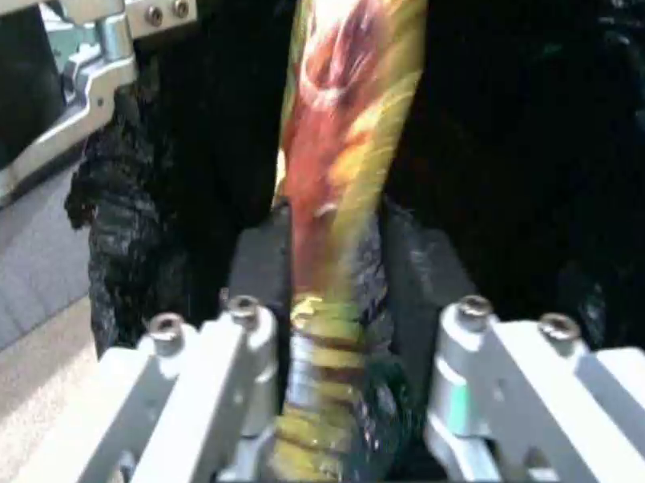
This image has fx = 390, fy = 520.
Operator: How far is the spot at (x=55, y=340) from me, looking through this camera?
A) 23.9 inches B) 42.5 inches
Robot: A
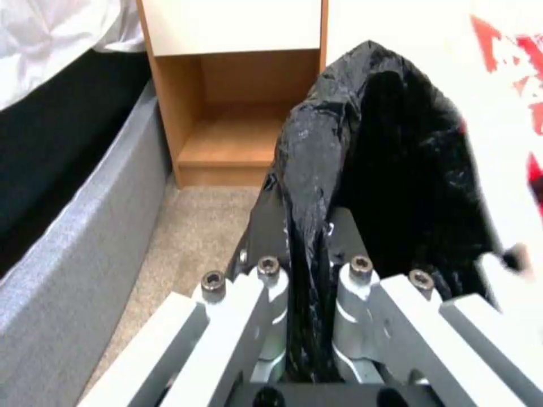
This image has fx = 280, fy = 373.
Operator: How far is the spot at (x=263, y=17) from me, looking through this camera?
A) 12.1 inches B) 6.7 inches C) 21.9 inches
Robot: C
